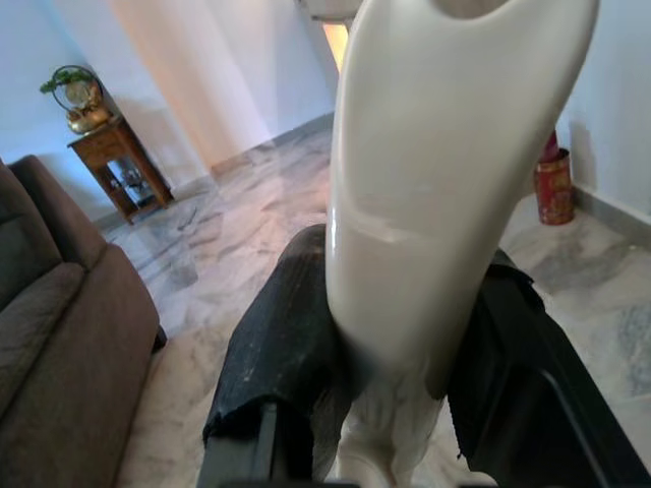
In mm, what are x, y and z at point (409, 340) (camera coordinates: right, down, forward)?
(13, 15, 62)

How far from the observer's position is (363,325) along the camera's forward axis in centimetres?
6.3

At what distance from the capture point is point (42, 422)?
90.4 cm

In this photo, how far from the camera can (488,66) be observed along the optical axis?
0.08 metres

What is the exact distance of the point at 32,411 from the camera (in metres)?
0.89

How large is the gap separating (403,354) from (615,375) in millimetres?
1086

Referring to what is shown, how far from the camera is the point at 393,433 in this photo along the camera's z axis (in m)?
0.08

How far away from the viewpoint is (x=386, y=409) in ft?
0.24

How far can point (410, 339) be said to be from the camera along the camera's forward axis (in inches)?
2.45

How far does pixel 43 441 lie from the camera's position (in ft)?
2.93

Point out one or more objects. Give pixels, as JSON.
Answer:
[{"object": "small wooden side table", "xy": [121, 162]}]

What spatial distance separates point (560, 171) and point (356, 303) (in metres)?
1.38

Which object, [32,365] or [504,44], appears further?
[32,365]

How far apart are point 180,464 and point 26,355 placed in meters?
0.50

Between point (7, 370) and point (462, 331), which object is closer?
point (462, 331)

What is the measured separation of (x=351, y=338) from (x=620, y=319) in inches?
46.30

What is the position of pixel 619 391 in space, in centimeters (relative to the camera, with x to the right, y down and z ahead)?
(62.7, 32.9, 88.1)
